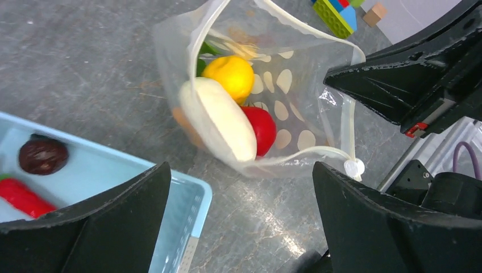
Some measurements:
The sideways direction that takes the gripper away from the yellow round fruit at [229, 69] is right.
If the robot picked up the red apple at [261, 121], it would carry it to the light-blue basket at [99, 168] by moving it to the left in the frame.
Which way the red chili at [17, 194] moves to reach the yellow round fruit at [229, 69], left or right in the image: right.
